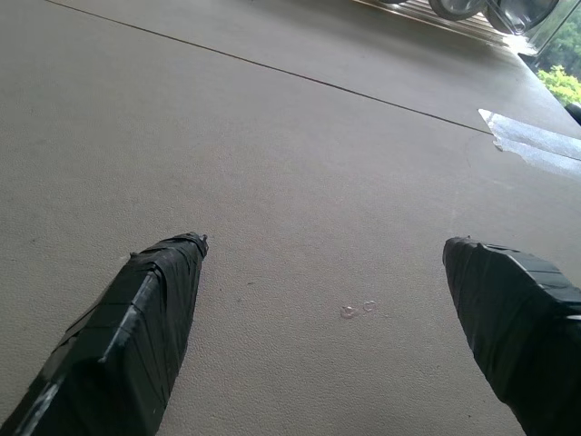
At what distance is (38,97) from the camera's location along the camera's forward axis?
16.5 centimetres

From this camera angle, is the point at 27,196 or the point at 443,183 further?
the point at 443,183

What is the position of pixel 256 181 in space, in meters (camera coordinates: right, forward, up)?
(-0.014, 0.165, 0.017)

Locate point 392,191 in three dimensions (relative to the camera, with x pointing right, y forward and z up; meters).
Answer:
(0.056, 0.188, 0.014)

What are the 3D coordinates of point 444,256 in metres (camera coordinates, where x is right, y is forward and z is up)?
(0.045, 0.101, -0.011)

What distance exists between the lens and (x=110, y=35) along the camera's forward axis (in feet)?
0.725

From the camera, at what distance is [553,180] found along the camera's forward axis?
246 mm

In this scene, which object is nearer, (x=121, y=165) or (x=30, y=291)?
(x=30, y=291)

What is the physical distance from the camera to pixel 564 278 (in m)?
0.067

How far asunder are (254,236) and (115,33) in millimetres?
178

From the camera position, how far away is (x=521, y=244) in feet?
0.607

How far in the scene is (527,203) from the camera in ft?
0.705

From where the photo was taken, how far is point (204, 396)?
3.89 inches

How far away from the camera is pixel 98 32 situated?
0.221 metres

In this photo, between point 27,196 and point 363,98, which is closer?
point 27,196

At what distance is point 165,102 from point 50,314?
0.123 m

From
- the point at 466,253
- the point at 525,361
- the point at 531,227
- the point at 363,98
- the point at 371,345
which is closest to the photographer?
the point at 525,361

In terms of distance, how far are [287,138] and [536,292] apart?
14.9 cm

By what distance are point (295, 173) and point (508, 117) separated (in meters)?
0.240

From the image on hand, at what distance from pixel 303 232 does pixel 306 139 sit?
69 millimetres

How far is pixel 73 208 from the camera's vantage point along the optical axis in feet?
0.426

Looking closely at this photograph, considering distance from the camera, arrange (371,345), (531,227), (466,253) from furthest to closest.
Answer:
(531,227), (371,345), (466,253)

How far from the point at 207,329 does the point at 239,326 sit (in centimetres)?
1.0
